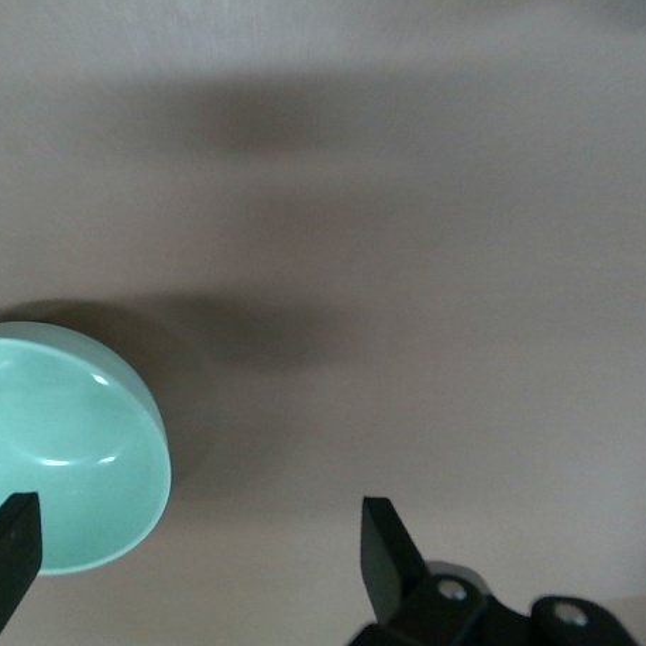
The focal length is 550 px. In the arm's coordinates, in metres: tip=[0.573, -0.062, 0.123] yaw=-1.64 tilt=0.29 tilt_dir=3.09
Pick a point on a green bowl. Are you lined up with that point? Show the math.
Green bowl: pixel (20, 449)
Going straight down, the gripper lands at: (216, 330)
Error right in the picture ≈ -0.108 m
Error up in the picture ≈ -0.066 m
Picture right, in the arm's axes = (cos(yaw), sin(yaw)) = (cos(-1.64), sin(-1.64)) = (-0.069, -0.998)
Picture up, in the arm's axes = (-sin(yaw), cos(yaw)) = (0.998, -0.069)
Move = error right * picture right + error up * picture up = -0.108 * (-0.069, -0.998) + (-0.066) * (0.998, -0.069) = (-0.058, 0.112) m
New position = tip + move = (0.573, -0.062) + (-0.058, 0.112) = (0.515, 0.050) m
Distance to move = sqrt((-0.058)^2 + 0.112^2) = 0.126 m
Lined up (within 0.02 m)? 0.126 >= 0.02, so no
